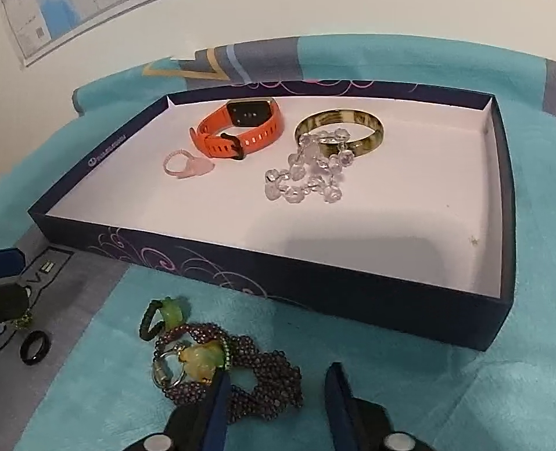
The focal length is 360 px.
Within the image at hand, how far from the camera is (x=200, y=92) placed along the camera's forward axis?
0.321 metres

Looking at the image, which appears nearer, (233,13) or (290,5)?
(290,5)

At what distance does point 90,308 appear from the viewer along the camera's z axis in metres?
0.177

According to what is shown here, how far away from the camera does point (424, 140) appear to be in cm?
22.7

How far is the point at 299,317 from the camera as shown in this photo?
0.473 ft

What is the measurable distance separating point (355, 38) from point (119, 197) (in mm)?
273

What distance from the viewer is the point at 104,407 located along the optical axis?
0.421 feet

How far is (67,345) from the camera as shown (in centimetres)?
16.0

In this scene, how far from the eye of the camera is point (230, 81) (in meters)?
0.422

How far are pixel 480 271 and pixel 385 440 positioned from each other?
0.100 meters

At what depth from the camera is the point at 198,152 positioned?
277mm

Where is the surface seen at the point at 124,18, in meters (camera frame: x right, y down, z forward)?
(-0.220, -0.317, 0.428)

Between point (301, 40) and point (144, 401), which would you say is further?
point (301, 40)

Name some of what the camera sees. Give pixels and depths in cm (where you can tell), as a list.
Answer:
- amber bangle [366, 145]
- black ring [33, 346]
- clear bead bracelet [307, 179]
- dark blue tray [332, 288]: 12.7 cm
- pink ring [186, 166]
- orange watch [241, 129]

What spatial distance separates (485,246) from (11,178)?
0.550 m

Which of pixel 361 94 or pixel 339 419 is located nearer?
pixel 339 419

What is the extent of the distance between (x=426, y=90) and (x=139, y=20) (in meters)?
0.407

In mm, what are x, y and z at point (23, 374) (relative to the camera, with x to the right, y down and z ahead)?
(-144, 76, 149)
